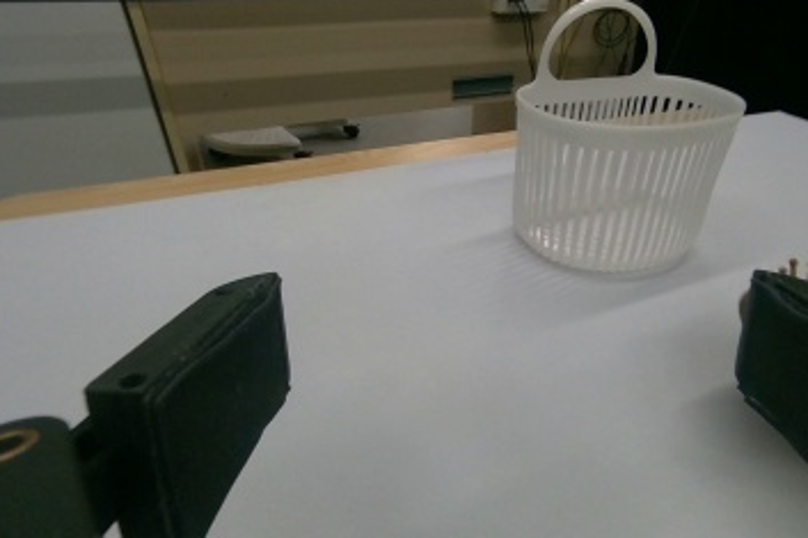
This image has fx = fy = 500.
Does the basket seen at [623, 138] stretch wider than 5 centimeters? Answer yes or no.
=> Yes.
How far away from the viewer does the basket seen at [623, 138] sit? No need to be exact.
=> 25 centimeters.
